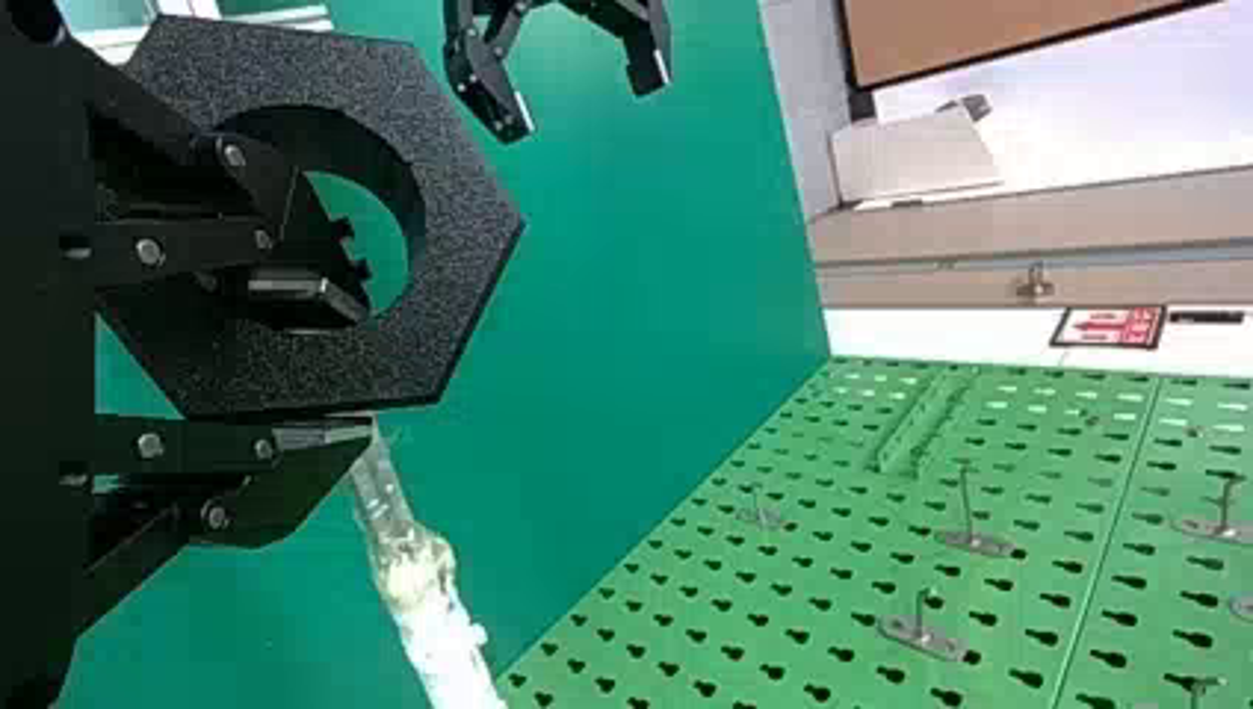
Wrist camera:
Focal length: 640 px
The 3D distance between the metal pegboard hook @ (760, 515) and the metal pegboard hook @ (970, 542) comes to 25.3 cm.
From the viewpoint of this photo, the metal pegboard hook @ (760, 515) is 85.5 cm away.
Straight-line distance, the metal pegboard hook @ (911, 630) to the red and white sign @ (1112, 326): 97.4 cm.
